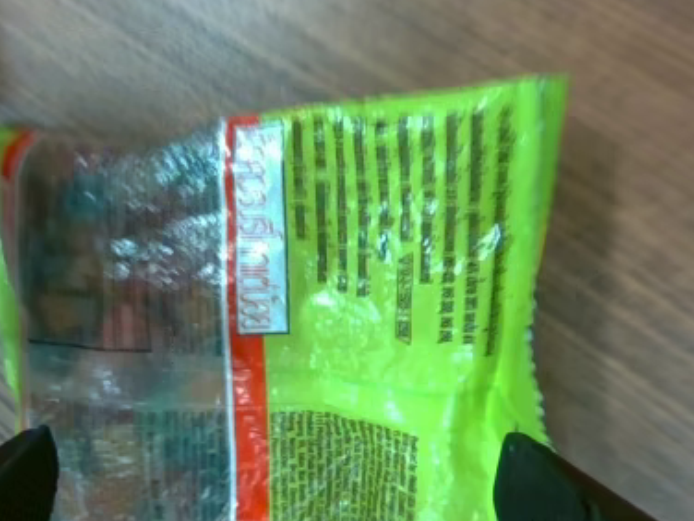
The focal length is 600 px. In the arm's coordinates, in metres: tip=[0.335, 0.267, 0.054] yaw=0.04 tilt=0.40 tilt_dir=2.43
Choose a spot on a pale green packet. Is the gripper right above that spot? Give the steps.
Pale green packet: at (266, 278)
Spot straight below the gripper: (337, 357)
Error right in the picture ≈ -0.017 m
Error up in the picture ≈ 0.019 m
Picture right, in the arm's axes = (cos(yaw), sin(yaw)) = (cos(0.04), sin(0.04)) = (0.999, 0.040)
Picture up, in the arm's axes = (-sin(yaw), cos(yaw)) = (-0.040, 0.999)
Move = error right × picture right + error up × picture up = -0.017 × (0.999, 0.040) + 0.019 × (-0.040, 0.999) = (-0.018, 0.018) m
Goal = tip + move = (0.335, 0.267) + (-0.018, 0.018) = (0.317, 0.285) m
Distance to move = √((-0.018)² + 0.018²) = 0.025 m
Lined up (within 0.02 m)? 0.025 ≥ 0.02, so no
